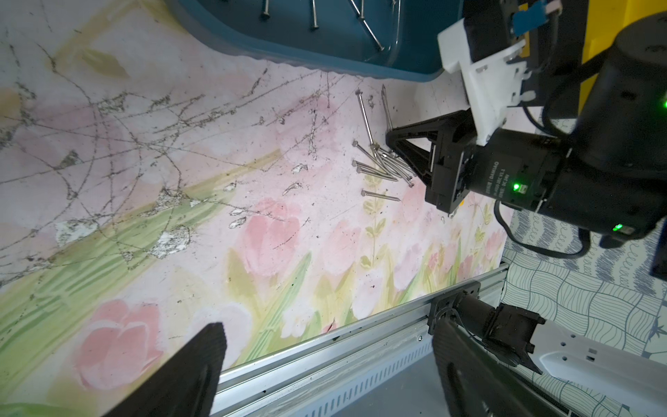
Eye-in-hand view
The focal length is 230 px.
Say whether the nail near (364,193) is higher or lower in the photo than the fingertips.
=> higher
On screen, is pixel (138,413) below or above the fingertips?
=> below
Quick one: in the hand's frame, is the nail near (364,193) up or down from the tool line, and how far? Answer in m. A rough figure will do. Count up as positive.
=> -0.03
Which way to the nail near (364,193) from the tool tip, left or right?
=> right
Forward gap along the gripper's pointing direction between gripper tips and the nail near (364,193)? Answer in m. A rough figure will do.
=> 0.19
